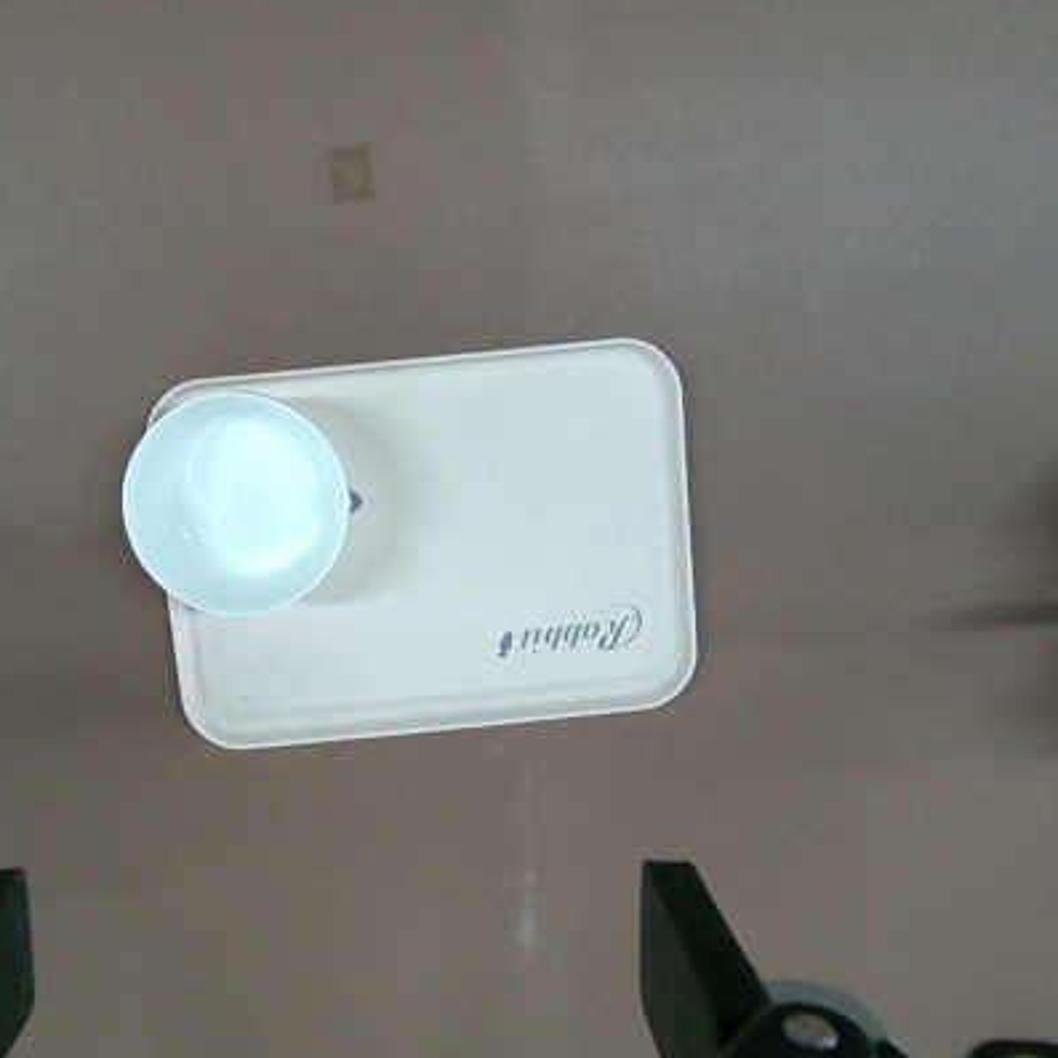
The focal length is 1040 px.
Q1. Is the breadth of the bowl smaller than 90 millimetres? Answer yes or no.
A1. no

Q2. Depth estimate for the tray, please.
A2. 606 millimetres

